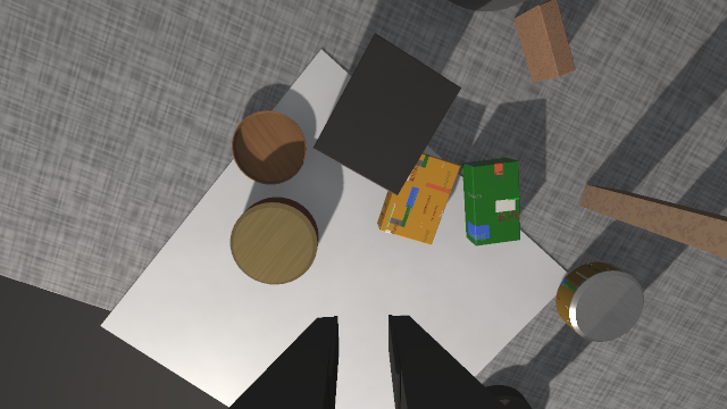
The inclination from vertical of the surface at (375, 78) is 90 degrees.
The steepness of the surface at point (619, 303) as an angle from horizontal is 0 degrees.
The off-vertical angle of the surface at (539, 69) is 0 degrees.
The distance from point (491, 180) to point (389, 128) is 14.1 centimeters.
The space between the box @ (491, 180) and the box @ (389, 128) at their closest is 6.6 centimeters.
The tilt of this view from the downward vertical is 13 degrees.
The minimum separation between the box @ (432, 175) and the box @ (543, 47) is 11.4 centimeters.
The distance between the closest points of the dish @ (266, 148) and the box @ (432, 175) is 9.2 centimeters.
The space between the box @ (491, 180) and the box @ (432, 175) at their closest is 1.1 centimeters.
